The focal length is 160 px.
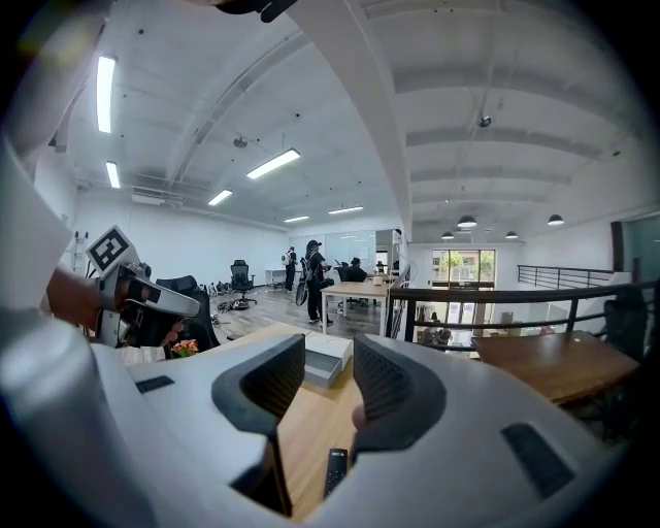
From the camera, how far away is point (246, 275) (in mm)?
4069

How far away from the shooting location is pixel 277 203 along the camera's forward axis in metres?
5.768

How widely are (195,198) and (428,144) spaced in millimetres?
6268

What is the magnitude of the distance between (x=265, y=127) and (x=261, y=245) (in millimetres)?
4596

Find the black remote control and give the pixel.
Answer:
(335, 469)

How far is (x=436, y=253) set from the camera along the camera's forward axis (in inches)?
227.44

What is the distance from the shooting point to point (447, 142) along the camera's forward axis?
2165 mm

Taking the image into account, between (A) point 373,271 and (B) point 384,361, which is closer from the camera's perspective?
(B) point 384,361

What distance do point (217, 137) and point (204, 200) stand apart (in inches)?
100.42

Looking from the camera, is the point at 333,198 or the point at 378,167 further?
the point at 333,198

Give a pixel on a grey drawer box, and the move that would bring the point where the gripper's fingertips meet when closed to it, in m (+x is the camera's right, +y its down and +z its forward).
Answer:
(324, 359), offset (-0.025, 0.379, 0.507)

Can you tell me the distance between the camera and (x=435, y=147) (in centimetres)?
242.0

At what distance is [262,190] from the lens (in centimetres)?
464.1

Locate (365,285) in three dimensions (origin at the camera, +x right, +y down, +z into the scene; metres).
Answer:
(0.602, 0.431, 2.691)

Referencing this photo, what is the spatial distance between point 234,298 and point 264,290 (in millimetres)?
1489

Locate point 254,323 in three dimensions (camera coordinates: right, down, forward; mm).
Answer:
(-1478, 1197, 2677)

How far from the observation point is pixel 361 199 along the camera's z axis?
17.281 ft

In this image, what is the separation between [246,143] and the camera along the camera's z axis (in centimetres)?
171.2

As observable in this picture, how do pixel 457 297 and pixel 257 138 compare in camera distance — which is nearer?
pixel 457 297
